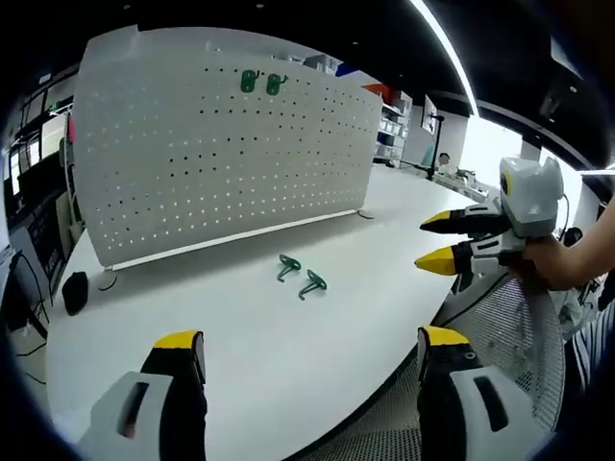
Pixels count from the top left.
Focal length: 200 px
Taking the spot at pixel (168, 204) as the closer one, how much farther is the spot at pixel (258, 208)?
12.2 cm, approximately.

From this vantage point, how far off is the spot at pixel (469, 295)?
Approximately 25.1 cm.

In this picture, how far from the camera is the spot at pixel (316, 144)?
About 41.9 cm from the camera.

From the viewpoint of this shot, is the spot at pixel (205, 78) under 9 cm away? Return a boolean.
False

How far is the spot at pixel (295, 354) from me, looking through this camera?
That's 21.0 cm.

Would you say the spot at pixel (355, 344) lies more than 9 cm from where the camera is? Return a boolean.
True

